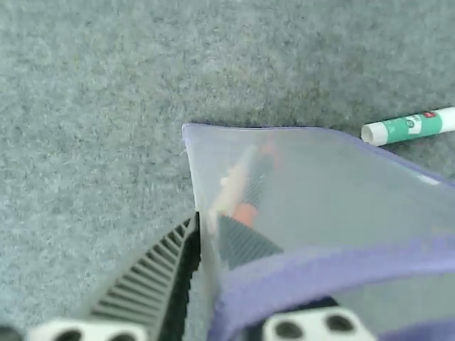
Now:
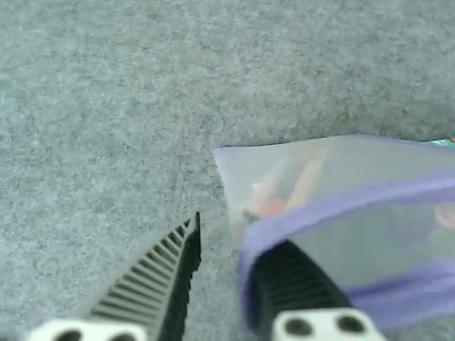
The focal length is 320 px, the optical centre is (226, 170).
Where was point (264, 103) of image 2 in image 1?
[227, 82]
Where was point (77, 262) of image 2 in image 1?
[39, 267]
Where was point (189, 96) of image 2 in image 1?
[144, 78]
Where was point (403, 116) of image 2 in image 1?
[376, 89]
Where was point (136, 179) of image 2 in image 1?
[94, 175]
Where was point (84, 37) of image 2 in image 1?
[15, 12]
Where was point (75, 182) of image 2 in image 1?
[26, 184]
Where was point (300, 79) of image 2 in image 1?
[266, 52]
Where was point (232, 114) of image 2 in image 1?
[194, 97]
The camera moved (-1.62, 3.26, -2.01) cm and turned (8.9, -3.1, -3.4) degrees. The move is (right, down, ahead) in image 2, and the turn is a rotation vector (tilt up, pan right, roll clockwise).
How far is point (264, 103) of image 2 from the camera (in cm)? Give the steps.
Match in image 1: (227, 82)
Lens distortion: small
With the camera's turn undone = (227, 82) rotated by (-8.9, 3.1, 3.4) degrees = (248, 134)
Disparity in y = 134 - 103 = 31 px
Pixels from centre = 134 - 170 = -36 px
Depth = (focal length * move down - pixels from centre * move ahead) / disparity = (320 * 3.26 - (-36) * (-2.01)) / 31 = (1043.2 - 72.36) / 31 = 970.84 / 31 = 31.3 cm
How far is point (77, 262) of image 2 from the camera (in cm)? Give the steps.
Match in image 1: (39, 267)
Lens distortion: small
With the camera's turn undone = (39, 267) rotated by (-8.9, 3.1, 3.4) degrees = (45, 309)
Disparity in y = 309 - 262 = 47 px
Pixels from centre = 309 - 170 = 139 px
Depth = (focal length * move down - pixels from centre * move ahead) / disparity = (320 * 3.26 - 139 * (-2.01)) / 47 = (1043.2 - (-279.39)) / 47 = 1322.59 / 47 = 28.1 cm
